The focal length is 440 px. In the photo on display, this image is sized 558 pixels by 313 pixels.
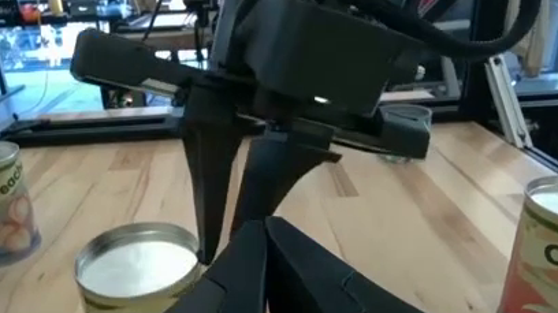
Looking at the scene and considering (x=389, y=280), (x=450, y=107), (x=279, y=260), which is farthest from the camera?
(x=450, y=107)

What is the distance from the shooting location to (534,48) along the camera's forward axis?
3.06 meters

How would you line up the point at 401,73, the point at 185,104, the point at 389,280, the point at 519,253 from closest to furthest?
the point at 401,73 → the point at 185,104 → the point at 519,253 → the point at 389,280

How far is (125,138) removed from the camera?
26.34 inches

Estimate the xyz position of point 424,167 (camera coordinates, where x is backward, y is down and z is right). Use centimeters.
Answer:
(-57.2, 1.4, 17.6)

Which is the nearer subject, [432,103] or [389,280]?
[389,280]

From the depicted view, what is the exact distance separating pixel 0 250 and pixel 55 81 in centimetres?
386.8

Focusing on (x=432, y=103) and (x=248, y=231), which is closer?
(x=248, y=231)

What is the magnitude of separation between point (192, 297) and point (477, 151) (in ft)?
2.02

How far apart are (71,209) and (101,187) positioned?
0.186 feet

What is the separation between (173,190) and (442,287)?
300mm

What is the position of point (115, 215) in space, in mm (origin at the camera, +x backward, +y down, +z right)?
(-461, 64, -178)

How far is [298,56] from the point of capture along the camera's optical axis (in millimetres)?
164

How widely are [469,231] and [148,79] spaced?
0.35m

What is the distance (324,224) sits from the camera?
1.469 feet

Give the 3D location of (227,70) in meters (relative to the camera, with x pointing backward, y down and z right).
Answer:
(-0.214, -0.042, -0.025)

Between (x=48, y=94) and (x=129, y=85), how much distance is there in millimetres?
3798

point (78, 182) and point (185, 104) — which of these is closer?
point (185, 104)

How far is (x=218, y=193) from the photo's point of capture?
0.21 m

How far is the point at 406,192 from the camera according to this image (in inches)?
20.09

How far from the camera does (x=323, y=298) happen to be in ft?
0.22

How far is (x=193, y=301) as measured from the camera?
0.06 metres

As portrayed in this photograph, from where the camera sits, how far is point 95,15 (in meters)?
3.33
